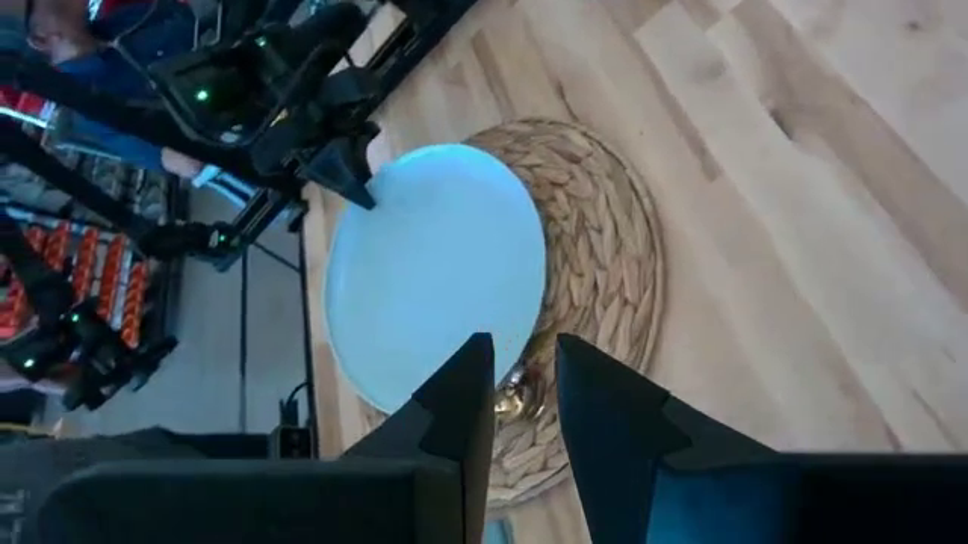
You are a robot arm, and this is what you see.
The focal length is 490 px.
(1) Check: the plate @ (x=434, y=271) lies to the left of the end effector? Yes or no?
Solution: Yes
(2) fingertips to the plate, forward component along the tool axis only (centimetres)?
Solution: 38.0 cm
